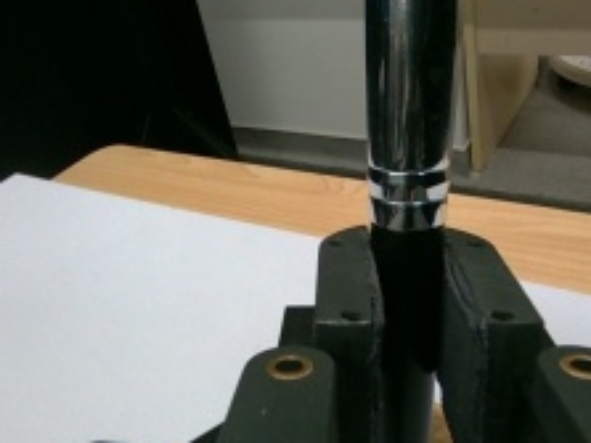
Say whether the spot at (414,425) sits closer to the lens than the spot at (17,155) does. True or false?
True.
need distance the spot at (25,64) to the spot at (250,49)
57.9 cm.
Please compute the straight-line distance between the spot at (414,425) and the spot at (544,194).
139.4 cm.
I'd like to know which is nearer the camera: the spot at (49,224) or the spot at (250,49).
The spot at (49,224).
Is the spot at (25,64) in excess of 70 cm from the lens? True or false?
True.
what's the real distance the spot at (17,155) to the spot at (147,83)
36.2 cm.
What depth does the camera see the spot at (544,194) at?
135.7 cm.
